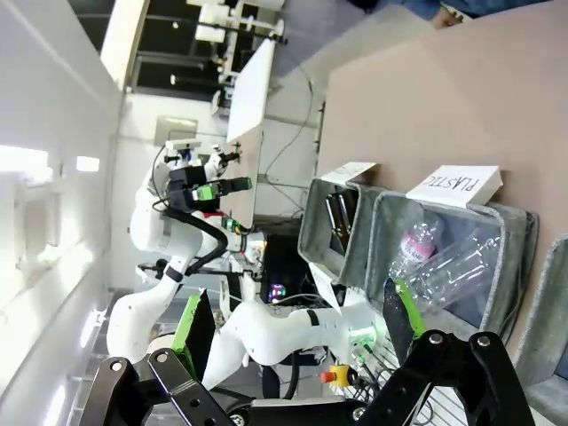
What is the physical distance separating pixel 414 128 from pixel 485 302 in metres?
0.373

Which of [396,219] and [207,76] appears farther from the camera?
[207,76]

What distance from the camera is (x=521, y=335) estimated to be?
0.354 m

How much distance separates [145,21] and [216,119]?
216.7 cm

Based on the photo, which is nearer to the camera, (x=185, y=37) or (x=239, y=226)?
(x=239, y=226)

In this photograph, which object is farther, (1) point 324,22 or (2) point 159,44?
(2) point 159,44

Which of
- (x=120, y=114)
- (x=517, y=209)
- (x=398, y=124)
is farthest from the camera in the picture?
(x=120, y=114)

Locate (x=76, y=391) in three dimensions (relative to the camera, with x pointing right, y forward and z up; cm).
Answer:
(-249.9, 291.9, -207.6)

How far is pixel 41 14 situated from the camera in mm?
1756

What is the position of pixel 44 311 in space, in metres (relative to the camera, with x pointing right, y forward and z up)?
(-2.305, 2.415, -0.883)

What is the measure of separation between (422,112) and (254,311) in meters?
0.630

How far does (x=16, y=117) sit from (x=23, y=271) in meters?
1.262

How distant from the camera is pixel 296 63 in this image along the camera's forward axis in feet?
11.878

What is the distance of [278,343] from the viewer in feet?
2.606

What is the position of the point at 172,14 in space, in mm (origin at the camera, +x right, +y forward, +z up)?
(-1816, 4296, 3315)

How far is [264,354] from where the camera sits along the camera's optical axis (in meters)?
0.778

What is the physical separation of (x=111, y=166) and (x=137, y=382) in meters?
5.745

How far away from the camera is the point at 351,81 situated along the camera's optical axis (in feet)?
2.819

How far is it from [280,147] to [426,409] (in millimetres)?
2157

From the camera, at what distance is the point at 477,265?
44.2 centimetres

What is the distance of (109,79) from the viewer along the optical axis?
4.197 m

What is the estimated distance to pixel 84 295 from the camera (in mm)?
3813

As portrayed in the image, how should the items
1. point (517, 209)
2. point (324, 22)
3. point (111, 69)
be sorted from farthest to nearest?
point (111, 69)
point (324, 22)
point (517, 209)
